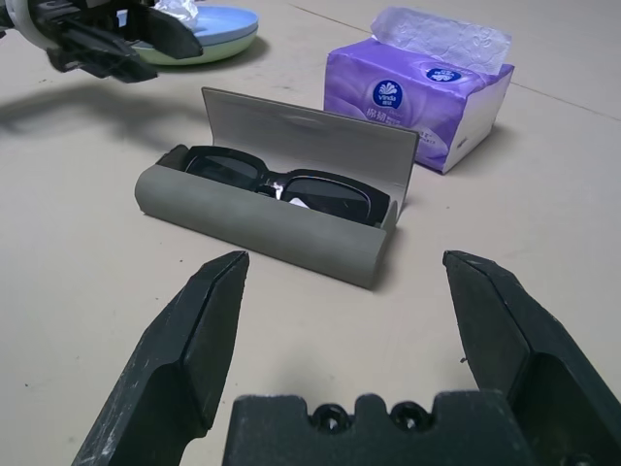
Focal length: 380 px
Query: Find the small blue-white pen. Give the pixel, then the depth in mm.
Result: No small blue-white pen visible
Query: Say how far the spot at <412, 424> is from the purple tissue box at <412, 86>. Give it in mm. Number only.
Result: 253
